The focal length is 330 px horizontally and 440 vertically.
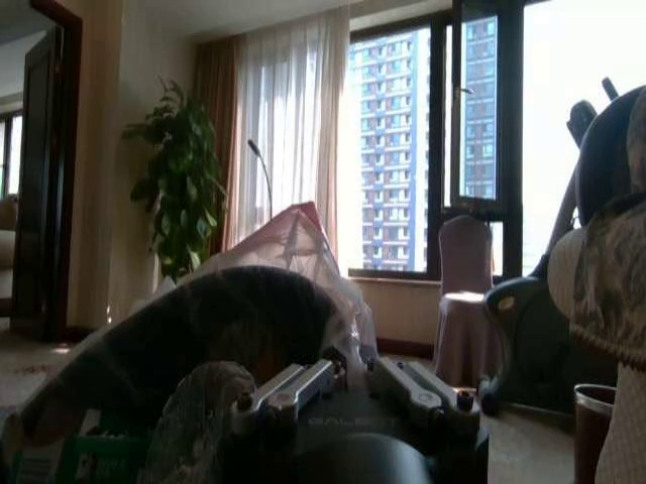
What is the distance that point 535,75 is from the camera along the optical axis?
264.1 cm

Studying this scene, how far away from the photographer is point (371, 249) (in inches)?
120.12

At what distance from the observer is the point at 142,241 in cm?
296.0

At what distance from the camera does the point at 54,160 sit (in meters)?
2.716

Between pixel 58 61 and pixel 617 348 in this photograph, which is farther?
pixel 58 61

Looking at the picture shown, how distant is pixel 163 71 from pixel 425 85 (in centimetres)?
246.2

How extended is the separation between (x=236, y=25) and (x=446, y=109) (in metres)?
2.131

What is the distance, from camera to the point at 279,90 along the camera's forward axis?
130.11 inches

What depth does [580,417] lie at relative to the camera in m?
1.093

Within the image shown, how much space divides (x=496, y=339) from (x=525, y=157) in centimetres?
126.0

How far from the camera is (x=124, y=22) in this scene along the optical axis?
2.749m

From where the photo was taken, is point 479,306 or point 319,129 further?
point 319,129

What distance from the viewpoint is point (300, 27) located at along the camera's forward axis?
3.236 meters

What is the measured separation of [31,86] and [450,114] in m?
3.733

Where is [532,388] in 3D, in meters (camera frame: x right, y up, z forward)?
(1.079, -0.546, 1.694)

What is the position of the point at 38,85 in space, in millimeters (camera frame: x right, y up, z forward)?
(-2552, 1096, 2915)

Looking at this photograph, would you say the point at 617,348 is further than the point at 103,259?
No
